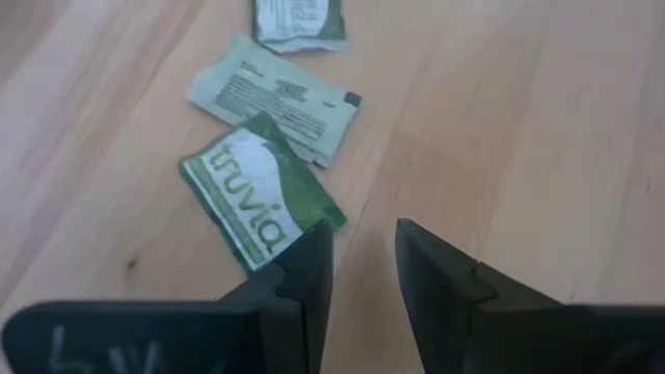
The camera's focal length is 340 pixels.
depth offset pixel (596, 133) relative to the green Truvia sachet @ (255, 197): 21 millimeters
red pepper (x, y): No red pepper in this image
